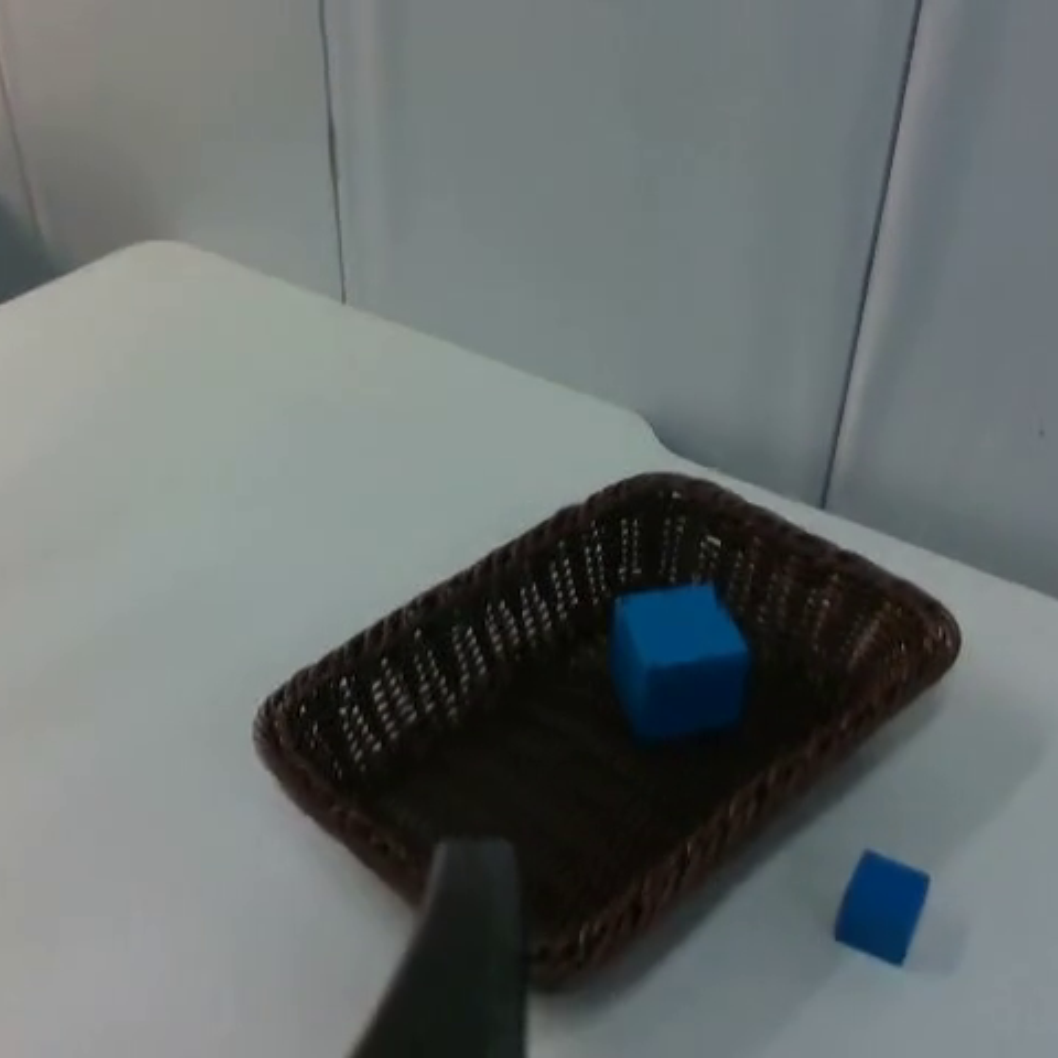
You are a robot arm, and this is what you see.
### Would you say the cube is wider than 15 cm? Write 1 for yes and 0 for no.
0

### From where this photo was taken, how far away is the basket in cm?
It's roughly 64.4 cm from the lens.

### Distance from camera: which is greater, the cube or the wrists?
The cube sits farther back.

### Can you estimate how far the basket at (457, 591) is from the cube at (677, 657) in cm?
My estimate is 10.9 cm.

